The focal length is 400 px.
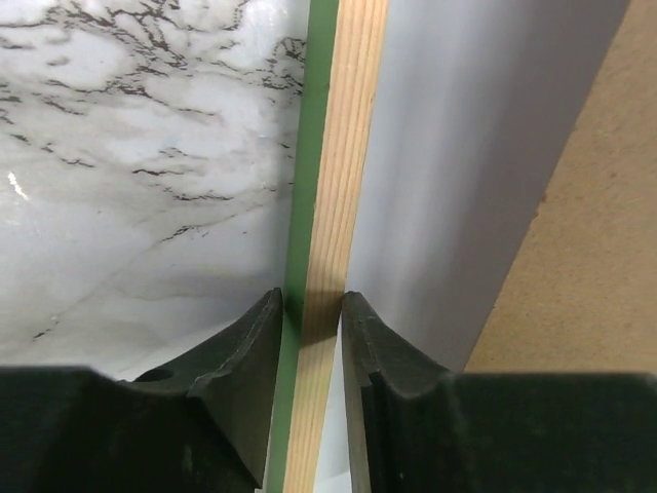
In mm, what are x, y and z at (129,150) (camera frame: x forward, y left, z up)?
(113, 57, 29)

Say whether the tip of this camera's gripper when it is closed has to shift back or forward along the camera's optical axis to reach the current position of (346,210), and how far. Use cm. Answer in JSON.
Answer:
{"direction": "back", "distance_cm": 2.2}

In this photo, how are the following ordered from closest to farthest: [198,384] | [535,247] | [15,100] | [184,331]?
[198,384] < [15,100] < [535,247] < [184,331]

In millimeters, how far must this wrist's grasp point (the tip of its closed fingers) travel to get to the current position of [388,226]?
43

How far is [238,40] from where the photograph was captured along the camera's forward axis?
113 millimetres

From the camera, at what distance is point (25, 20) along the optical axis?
0.307 ft

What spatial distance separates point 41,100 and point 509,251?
0.19 m

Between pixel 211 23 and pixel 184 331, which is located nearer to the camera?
pixel 211 23

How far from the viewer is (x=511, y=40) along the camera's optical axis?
150 mm

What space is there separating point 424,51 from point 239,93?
6.6 centimetres

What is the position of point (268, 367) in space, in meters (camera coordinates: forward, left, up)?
(0.110, 0.017, -0.032)

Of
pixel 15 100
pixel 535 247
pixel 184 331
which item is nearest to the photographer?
pixel 15 100

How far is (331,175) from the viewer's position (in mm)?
121

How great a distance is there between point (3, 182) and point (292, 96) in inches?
3.25

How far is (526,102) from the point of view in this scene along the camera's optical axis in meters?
0.17

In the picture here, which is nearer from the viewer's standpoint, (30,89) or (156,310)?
(30,89)

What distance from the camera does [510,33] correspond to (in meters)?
0.15

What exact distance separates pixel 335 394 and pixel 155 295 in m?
0.10

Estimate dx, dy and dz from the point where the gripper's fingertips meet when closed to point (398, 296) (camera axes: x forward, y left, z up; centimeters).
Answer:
(3.1, -3.7, -0.1)

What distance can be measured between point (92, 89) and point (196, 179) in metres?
0.04

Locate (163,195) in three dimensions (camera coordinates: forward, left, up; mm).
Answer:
(122, 51, 17)

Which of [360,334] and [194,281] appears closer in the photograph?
[360,334]

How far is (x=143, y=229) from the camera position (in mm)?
124

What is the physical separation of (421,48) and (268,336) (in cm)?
10.8

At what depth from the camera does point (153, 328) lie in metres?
0.14

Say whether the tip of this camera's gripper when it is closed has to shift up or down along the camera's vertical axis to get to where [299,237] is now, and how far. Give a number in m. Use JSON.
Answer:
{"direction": "up", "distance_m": 0.023}

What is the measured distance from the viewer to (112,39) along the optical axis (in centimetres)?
10.1
